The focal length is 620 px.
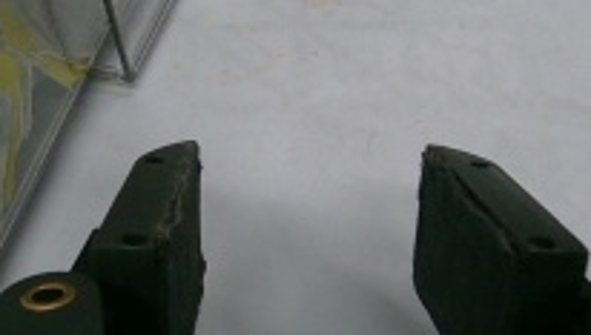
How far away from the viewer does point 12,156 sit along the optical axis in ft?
0.382

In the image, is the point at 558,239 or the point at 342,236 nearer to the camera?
the point at 558,239

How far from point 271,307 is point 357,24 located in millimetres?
79

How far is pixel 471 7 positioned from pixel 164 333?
0.125 meters

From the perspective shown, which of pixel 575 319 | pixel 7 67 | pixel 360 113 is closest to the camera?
pixel 575 319

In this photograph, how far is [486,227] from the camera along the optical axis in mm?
79

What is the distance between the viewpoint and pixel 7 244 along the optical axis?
123mm

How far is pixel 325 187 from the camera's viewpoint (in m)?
0.132

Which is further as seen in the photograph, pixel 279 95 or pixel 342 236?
pixel 279 95

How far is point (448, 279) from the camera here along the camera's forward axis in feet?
0.295

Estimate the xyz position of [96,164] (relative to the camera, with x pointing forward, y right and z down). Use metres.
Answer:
(0.134, -0.044, -0.001)

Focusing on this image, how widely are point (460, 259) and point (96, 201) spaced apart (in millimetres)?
78

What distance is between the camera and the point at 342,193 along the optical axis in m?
0.132

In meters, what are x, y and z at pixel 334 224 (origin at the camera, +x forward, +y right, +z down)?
(0.127, 0.008, 0.012)

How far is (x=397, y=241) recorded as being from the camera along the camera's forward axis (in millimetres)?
125

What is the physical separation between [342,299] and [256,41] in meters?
0.071

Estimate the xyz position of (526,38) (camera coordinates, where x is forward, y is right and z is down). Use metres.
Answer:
(0.158, 0.057, -0.032)

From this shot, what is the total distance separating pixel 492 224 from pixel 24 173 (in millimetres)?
92

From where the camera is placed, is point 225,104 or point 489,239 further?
point 225,104

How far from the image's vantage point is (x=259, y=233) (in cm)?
12.6

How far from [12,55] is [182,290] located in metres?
0.060

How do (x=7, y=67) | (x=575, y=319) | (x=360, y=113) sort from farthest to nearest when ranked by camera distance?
1. (x=360, y=113)
2. (x=7, y=67)
3. (x=575, y=319)

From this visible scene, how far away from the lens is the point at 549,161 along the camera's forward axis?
137 mm
